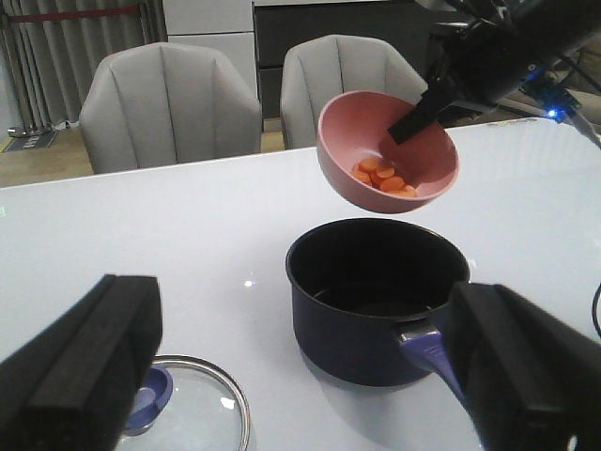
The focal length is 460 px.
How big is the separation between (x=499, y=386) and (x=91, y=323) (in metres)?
0.073

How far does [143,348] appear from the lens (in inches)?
3.63

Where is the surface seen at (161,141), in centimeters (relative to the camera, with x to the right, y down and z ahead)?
(-39.8, -18.6, 133.0)

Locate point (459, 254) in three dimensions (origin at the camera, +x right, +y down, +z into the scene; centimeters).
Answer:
(15.0, 4.5, 43.8)

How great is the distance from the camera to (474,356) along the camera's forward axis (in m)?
0.092

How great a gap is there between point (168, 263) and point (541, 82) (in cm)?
46.8

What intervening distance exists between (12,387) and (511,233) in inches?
26.40

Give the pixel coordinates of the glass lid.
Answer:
(203,413)

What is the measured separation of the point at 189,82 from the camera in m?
1.316

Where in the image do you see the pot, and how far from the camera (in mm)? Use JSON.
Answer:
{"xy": [376, 296], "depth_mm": 523}

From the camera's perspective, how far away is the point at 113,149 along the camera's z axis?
121.7 centimetres

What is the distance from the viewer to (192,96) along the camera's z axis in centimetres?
132.1

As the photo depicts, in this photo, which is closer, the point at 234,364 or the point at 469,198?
the point at 234,364

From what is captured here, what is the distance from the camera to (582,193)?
76.2 cm

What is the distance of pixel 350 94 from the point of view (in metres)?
0.438

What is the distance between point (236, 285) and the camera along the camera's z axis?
56.0 centimetres

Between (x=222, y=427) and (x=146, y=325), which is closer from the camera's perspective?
(x=146, y=325)

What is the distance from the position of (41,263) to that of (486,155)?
794 millimetres
